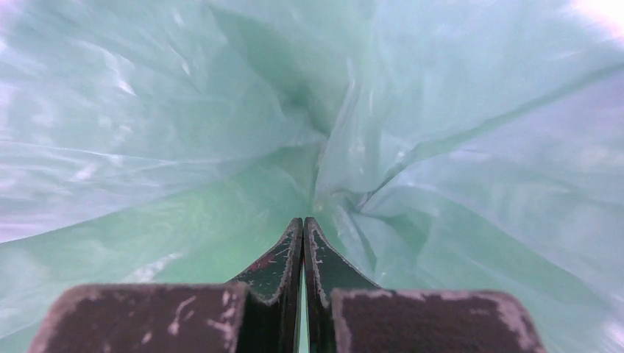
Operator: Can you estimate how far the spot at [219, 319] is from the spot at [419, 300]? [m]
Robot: 0.020 metres
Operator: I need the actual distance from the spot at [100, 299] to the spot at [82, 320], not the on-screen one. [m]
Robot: 0.002 metres
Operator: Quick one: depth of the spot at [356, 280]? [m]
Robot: 0.079 metres
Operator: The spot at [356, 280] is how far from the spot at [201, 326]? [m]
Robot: 0.054 metres
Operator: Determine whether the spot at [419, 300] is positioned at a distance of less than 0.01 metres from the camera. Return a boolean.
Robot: false
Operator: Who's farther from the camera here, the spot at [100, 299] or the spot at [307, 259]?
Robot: the spot at [307, 259]
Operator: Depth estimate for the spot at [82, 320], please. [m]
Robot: 0.031 metres
